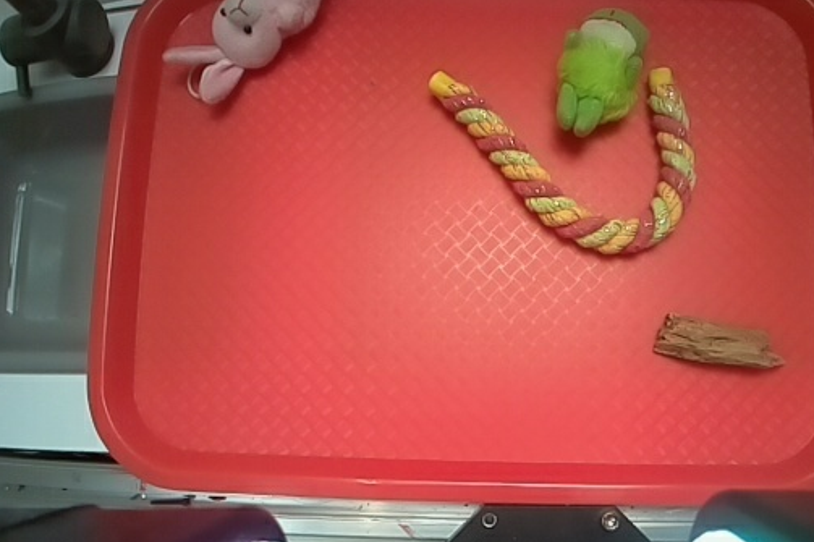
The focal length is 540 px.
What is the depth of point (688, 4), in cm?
30.1
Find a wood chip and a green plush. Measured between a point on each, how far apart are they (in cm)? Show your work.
Wood chip: pixel (716, 343), depth ~ 27.3 cm
Green plush: pixel (601, 71), depth ~ 26.9 cm
Gap in the image plane ~ 15.2 cm
Depth gap = 27.3 - 26.9 = 0.4 cm
Total distance = sqrt(gap in the image plane**2 + depth gap**2) = sqrt(15.2**2 + 0.4**2) = 15.2 cm
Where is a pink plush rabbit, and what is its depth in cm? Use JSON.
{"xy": [246, 18], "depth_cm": 28.2}
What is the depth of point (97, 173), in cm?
31.0
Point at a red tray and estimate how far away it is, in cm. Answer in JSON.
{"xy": [335, 359], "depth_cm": 28.8}
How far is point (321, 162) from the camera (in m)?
0.299
